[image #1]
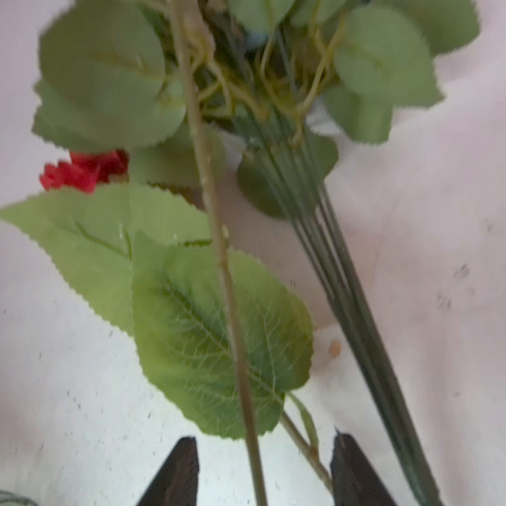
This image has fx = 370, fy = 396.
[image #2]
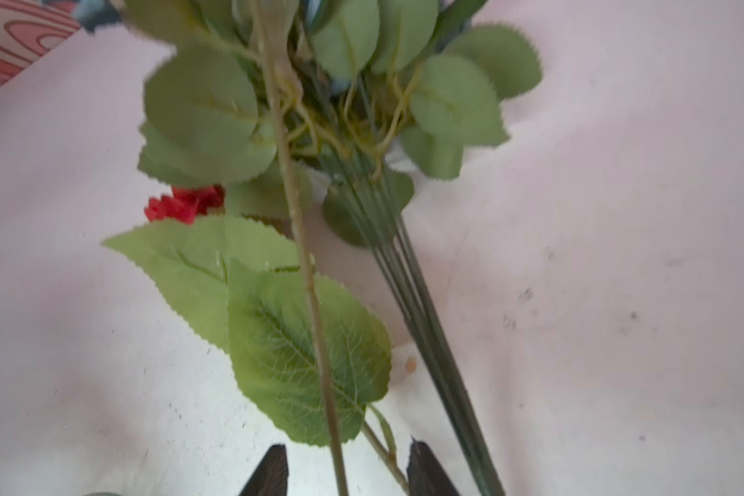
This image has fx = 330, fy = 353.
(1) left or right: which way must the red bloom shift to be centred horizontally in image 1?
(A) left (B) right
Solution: (B)
